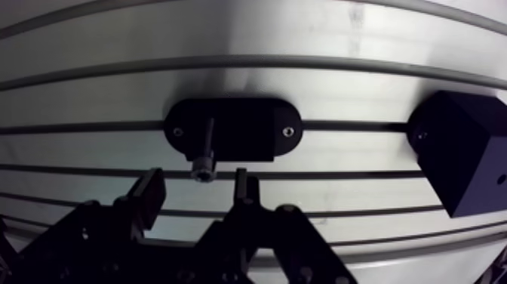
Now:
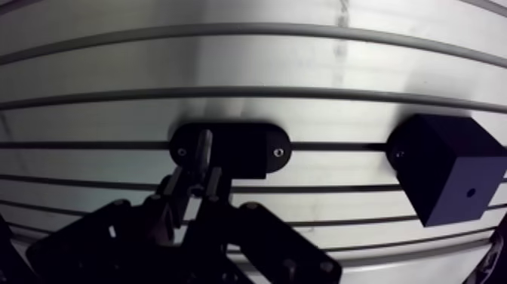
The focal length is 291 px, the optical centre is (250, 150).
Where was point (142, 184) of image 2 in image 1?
[136, 170]
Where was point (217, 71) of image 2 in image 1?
[218, 38]
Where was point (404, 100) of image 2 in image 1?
[427, 74]
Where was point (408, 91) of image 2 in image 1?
[431, 64]
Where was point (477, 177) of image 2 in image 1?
out of view
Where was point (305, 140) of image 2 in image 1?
[318, 118]
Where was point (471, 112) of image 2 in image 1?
[496, 91]
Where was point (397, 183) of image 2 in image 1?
[418, 169]
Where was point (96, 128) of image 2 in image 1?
[85, 108]
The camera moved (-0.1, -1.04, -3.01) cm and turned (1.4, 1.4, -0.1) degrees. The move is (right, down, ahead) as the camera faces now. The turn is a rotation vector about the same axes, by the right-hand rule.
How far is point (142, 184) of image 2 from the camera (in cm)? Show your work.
In image 1: (136, 170)
Lens distortion: too large to triangulate
Depth ~ 28.3 cm
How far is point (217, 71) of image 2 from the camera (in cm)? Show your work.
In image 1: (218, 38)
Lens distortion: too large to triangulate
Depth ~ 21.4 cm
